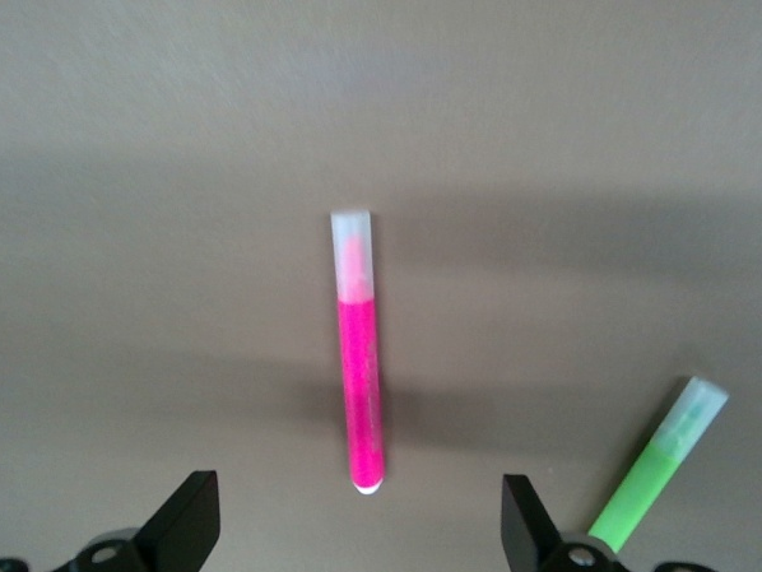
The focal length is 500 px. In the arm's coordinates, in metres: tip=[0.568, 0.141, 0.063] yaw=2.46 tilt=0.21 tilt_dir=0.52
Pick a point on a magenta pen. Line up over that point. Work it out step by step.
Magenta pen: at (357, 381)
Spot straight below the gripper: (383, 398)
Error right in the picture: about -0.011 m
Error up in the picture: about 0.010 m
Picture right, in the arm's axes = (cos(yaw), sin(yaw)) = (cos(2.46), sin(2.46)) = (-0.777, 0.630)
Picture up, in the arm's axes = (-sin(yaw), cos(yaw)) = (-0.630, -0.777)
Move = error right * picture right + error up * picture up = -0.011 * (-0.777, 0.630) + 0.010 * (-0.630, -0.777) = (0.002, -0.015) m
Target = tip + move = (0.568, 0.141) + (0.002, -0.015) = (0.570, 0.126) m
Distance to move = sqrt(0.002^2 + (-0.015)^2) = 0.015 m
Lined up already (within 0.02 m)? 0.015 < 0.02, so yes
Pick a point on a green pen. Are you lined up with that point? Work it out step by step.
Green pen: at (656, 465)
Spot straight below the gripper: (383, 398)
Error right in the picture: about 0.123 m
Error up in the picture: about -0.029 m
Picture right, in the arm's axes = (cos(yaw), sin(yaw)) = (cos(2.46), sin(2.46)) = (-0.777, 0.630)
Picture up, in the arm's axes = (-sin(yaw), cos(yaw)) = (-0.630, -0.777)
Move = error right * picture right + error up * picture up = 0.123 * (-0.777, 0.630) + (-0.029) * (-0.630, -0.777) = (-0.077, 0.100) m
Target = tip + move = (0.568, 0.141) + (-0.077, 0.100) = (0.491, 0.241) m
Distance to move = sqrt((-0.077)^2 + 0.100^2) = 0.126 m
Lined up (within 0.02 m)? 0.126 >= 0.02, so no
